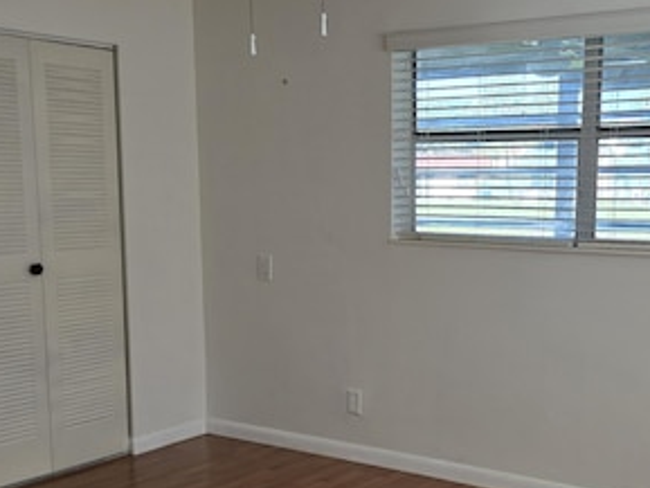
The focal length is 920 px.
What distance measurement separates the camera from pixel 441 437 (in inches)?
169

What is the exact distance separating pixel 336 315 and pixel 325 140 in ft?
2.86

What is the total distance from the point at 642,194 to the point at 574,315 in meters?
0.58

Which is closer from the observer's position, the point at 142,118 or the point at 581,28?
the point at 581,28

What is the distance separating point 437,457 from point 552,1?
2.13 meters

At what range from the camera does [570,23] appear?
148 inches

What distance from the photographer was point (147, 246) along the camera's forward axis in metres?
4.86

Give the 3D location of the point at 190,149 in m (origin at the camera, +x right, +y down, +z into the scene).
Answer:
(-0.71, -0.49, 5.06)

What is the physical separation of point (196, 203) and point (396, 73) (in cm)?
141

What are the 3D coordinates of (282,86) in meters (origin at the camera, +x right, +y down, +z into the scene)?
(-0.20, -0.78, 4.72)

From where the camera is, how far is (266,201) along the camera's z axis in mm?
4830

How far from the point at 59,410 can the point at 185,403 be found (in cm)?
79

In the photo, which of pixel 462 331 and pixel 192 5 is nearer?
pixel 462 331

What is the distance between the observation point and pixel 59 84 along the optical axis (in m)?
4.47

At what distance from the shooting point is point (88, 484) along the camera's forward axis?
436cm

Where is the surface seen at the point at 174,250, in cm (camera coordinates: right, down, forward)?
(-79, 5, 500)

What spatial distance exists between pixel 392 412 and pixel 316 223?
3.35 feet

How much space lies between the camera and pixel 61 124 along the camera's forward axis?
14.7 feet

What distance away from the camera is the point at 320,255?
4655 millimetres

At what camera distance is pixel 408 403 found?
4.39m

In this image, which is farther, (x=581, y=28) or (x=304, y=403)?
(x=304, y=403)
